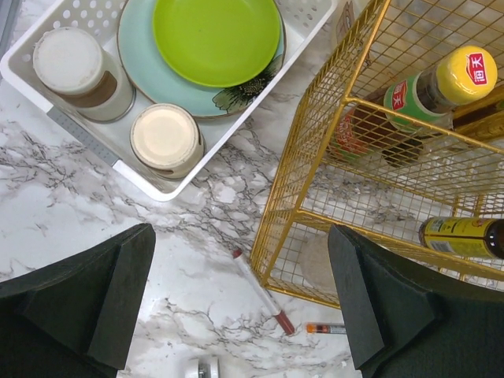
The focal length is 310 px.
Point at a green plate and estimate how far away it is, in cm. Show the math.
Pixel: (217, 42)
Edge pixels: (157, 43), (277, 43)
Span in pixels = 277 − 157 = 120 px
Real span ≈ 14.3 cm
Distance = focal length × real span / span in pixels = 310 × 14.3 / 120 = 36.9 cm
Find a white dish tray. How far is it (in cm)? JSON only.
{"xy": [97, 16], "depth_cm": 34.5}
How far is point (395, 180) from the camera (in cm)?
41.2
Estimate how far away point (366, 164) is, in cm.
39.4
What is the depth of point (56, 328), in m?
0.075
